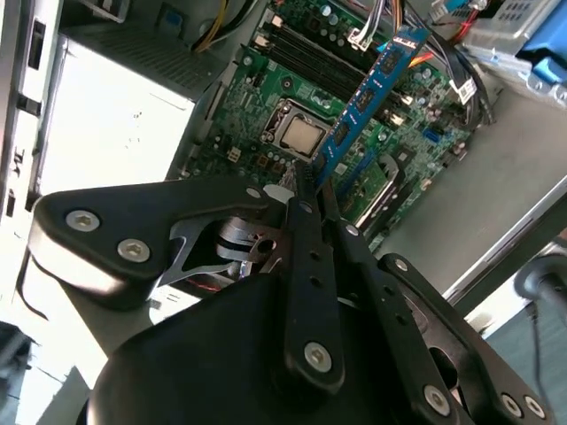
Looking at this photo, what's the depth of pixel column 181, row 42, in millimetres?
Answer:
316 millimetres
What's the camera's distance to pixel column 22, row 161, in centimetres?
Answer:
22.2 centimetres
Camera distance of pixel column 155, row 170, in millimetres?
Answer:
236 millimetres
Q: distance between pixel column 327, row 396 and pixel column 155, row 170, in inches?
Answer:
8.1 inches
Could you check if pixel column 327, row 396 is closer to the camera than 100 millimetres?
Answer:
yep
